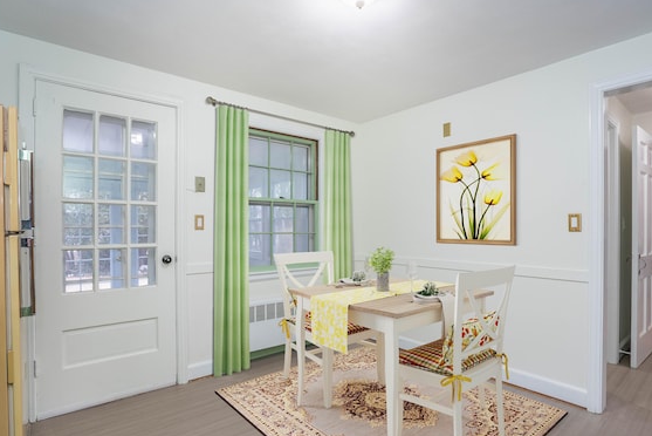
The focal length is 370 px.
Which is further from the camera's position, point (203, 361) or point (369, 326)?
point (203, 361)

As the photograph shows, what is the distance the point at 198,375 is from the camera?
118 inches

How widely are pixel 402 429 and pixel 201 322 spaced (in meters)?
1.76

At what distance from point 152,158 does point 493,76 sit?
2727 mm

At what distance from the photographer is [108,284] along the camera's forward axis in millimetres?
2648

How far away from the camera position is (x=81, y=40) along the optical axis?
241 cm

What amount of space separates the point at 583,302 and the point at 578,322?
0.49 feet

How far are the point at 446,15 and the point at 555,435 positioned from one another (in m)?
2.50

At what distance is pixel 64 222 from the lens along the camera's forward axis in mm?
2486

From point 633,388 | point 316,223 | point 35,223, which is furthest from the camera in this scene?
point 316,223

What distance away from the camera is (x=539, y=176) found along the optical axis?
2.82 meters

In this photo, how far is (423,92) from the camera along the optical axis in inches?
130

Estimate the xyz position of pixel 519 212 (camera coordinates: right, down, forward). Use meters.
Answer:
(1.52, -0.04, 2.92)

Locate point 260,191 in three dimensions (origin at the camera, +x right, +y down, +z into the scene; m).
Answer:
(-0.64, -0.25, 3.65)

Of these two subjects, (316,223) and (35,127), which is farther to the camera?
(316,223)

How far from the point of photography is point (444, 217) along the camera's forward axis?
3423 millimetres

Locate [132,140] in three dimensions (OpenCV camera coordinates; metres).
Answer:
(-1.43, -0.57, 2.78)

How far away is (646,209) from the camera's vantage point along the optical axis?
3.45 meters

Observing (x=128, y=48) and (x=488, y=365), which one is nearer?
(x=488, y=365)

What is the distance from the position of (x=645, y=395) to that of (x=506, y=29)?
9.03ft

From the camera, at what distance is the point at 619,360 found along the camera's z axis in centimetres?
342

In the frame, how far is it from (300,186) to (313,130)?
597 millimetres

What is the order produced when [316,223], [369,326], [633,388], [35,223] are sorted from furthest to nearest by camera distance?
[316,223]
[633,388]
[35,223]
[369,326]
